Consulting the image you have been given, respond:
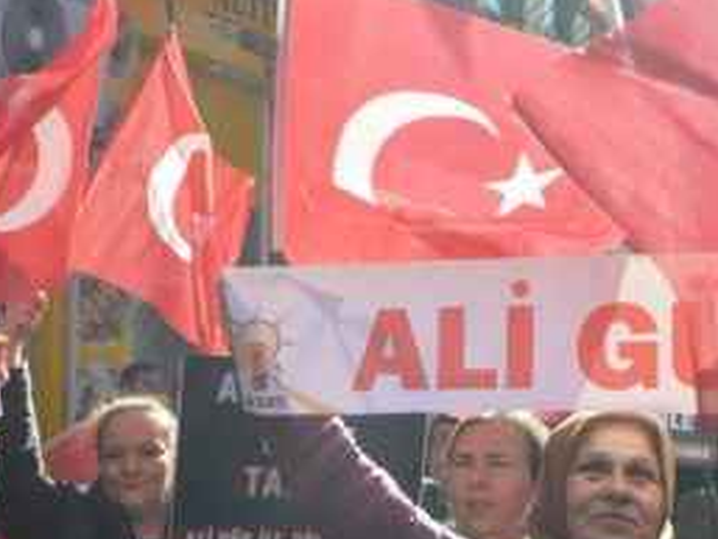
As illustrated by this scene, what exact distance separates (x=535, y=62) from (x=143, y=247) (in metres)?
1.45

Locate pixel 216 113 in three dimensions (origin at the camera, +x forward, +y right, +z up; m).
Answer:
(13.27, -1.22, 1.34)

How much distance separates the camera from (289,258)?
314cm

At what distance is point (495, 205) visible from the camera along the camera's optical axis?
3.25 m

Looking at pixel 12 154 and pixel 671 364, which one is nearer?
pixel 671 364

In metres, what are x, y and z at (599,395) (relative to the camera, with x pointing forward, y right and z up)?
(2.85, 0.43, -0.23)

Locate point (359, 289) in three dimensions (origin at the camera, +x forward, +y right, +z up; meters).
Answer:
(2.97, 0.00, -0.04)

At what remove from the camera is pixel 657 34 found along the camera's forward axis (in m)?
2.96

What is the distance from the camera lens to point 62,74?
400 cm

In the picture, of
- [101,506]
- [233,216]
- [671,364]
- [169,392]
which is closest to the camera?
[671,364]

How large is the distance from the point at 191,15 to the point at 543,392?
10.2 metres

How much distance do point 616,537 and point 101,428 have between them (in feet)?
5.89

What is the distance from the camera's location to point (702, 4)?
2.94 m

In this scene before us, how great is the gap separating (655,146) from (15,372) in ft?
6.48

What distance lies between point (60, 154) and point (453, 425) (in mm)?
1247

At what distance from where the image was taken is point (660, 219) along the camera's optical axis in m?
2.88

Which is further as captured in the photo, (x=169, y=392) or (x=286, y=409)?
(x=169, y=392)

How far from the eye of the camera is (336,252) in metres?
3.15

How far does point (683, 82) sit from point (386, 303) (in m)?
0.67

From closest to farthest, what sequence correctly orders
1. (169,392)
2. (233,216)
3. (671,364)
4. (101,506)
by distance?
(671,364) < (101,506) < (233,216) < (169,392)

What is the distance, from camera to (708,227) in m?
2.86

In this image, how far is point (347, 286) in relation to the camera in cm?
297

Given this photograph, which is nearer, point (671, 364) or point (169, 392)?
point (671, 364)
